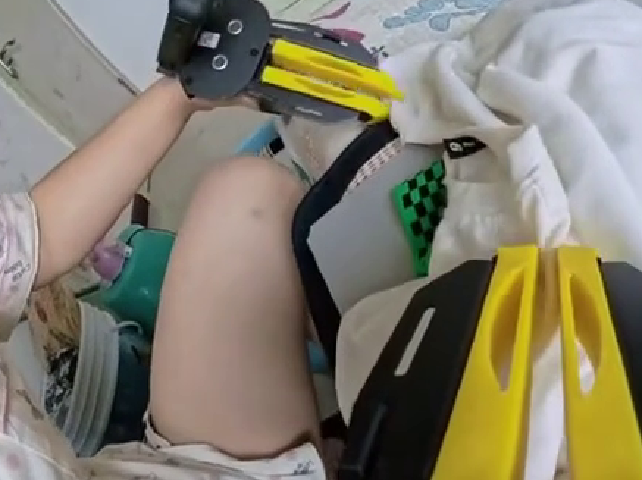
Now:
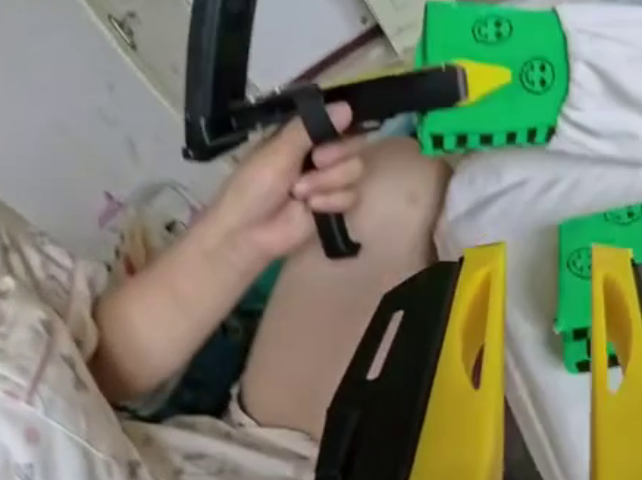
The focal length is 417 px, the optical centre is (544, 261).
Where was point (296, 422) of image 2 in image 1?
[203, 436]
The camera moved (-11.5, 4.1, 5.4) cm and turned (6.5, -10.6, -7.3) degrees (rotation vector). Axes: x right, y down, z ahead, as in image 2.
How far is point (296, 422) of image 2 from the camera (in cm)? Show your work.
In image 1: (203, 436)
Lens distortion: too large to triangulate
Depth ≈ 40.3 cm
